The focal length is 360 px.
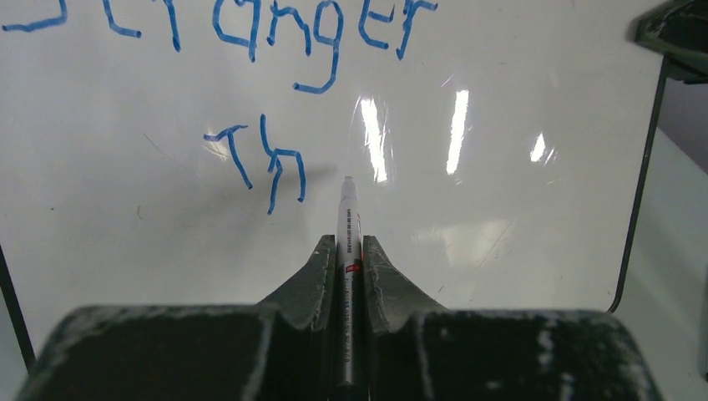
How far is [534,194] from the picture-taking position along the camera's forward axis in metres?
0.257

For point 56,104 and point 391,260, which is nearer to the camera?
point 56,104

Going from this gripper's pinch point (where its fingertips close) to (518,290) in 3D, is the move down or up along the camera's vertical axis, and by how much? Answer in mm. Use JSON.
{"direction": "down", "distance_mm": 50}

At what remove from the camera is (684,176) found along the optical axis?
0.490 metres

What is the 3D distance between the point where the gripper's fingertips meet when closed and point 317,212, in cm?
8.4

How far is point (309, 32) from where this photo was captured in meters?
0.201

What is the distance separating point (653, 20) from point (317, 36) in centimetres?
21.8

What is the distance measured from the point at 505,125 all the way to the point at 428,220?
81 mm

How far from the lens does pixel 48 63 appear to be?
18.1 cm

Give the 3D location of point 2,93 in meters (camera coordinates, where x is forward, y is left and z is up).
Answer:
(0.181, 0.179, 0.054)

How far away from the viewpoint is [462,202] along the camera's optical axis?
24.8 cm

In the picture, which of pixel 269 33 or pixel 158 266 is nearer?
pixel 269 33

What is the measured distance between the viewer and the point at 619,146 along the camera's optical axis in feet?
0.856

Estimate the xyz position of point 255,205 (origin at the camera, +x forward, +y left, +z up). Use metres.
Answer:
(0.221, 0.063, -0.003)

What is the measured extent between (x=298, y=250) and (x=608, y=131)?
0.234 metres

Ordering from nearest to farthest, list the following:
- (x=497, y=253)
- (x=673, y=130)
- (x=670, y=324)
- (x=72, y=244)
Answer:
(x=72, y=244), (x=497, y=253), (x=670, y=324), (x=673, y=130)

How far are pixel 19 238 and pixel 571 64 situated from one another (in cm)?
35.2

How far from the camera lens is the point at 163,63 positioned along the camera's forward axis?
191 mm

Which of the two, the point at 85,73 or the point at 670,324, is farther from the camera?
the point at 670,324

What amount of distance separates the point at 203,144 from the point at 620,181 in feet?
0.970

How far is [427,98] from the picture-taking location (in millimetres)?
224

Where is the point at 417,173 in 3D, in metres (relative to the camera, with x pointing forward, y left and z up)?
(0.236, -0.040, 0.018)

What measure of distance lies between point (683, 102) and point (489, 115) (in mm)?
489

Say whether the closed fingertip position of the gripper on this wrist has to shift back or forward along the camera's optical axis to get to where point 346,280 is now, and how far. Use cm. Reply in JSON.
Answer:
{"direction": "back", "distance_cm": 3.8}

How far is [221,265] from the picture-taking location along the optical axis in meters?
0.226

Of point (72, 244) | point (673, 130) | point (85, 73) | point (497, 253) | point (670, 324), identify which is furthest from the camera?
point (673, 130)

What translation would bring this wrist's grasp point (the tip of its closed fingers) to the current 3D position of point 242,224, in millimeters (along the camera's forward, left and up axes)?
(73, 69, 5)
